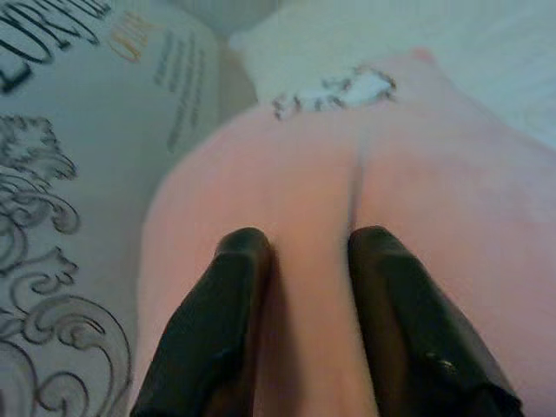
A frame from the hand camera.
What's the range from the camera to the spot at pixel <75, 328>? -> 18.4 cm
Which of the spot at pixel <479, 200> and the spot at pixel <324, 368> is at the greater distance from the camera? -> the spot at pixel <479, 200>
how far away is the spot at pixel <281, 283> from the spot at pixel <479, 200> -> 7.1 cm
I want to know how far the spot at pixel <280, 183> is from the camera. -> 12.5 cm
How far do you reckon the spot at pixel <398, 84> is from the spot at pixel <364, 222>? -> 11.0 cm
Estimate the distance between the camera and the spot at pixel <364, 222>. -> 10.6 cm
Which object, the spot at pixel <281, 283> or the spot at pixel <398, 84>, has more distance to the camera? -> the spot at pixel <398, 84>
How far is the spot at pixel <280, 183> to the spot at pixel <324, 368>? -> 6.6 cm
